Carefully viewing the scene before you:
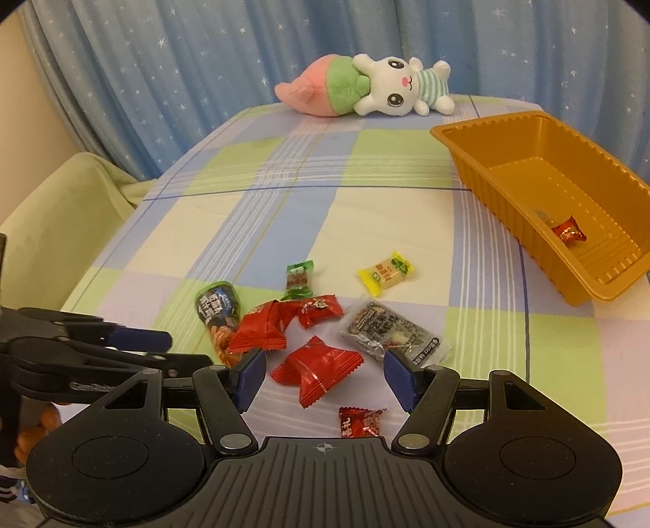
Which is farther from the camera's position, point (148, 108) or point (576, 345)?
point (148, 108)

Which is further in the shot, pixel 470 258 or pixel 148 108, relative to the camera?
pixel 148 108

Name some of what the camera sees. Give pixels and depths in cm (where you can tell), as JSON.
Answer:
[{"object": "small red candy", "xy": [360, 422], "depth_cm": 18.5}, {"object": "grey packet", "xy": [394, 331], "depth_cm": 21.7}, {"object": "green candy", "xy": [298, 280], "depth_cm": 28.2}, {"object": "pale green chair", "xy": [53, 210]}, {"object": "yellow candy", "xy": [386, 272], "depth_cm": 26.7}, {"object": "orange bin", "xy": [540, 191], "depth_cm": 29.7}]

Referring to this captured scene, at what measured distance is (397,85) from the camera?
450mm

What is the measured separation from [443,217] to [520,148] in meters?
0.184

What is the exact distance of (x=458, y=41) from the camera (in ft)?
1.707

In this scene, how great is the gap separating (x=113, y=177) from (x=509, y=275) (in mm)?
1493

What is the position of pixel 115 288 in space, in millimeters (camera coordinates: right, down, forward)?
(-307, 10, 373)

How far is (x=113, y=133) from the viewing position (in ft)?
3.256

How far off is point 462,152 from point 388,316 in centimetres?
18.9

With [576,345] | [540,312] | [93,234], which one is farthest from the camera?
[93,234]

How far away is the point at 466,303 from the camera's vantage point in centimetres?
23.9

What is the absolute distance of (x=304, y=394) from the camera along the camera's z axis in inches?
7.31

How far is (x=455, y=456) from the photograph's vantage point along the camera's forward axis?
0.164ft

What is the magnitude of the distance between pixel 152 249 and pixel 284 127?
0.367 meters

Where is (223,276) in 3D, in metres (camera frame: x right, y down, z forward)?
(-0.113, -0.005, 0.329)

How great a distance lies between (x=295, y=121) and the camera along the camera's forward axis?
0.588 metres

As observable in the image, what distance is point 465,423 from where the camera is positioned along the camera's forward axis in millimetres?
169
